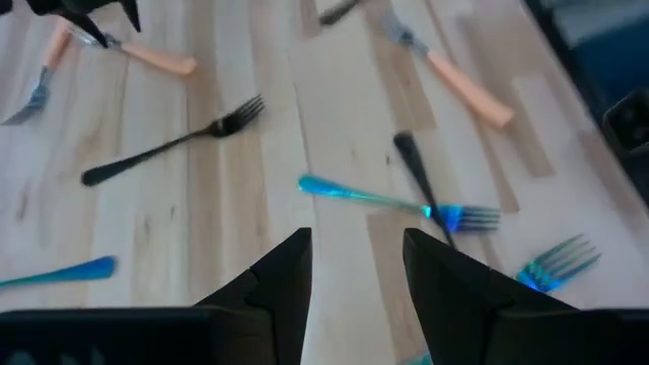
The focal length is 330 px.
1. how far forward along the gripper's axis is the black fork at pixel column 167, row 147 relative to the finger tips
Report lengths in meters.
About 0.242 m
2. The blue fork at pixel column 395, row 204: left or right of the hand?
Right
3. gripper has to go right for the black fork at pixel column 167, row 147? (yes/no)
No
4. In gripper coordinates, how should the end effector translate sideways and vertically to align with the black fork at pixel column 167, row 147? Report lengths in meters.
Left: 0.181 m, down: 0.025 m
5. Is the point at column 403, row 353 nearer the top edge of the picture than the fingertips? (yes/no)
No
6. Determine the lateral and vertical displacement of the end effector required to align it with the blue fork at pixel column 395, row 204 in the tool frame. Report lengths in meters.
Right: 0.051 m, down: 0.062 m
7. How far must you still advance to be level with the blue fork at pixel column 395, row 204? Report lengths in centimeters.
About 17.6 cm
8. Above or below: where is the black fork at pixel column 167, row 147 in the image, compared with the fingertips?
Above
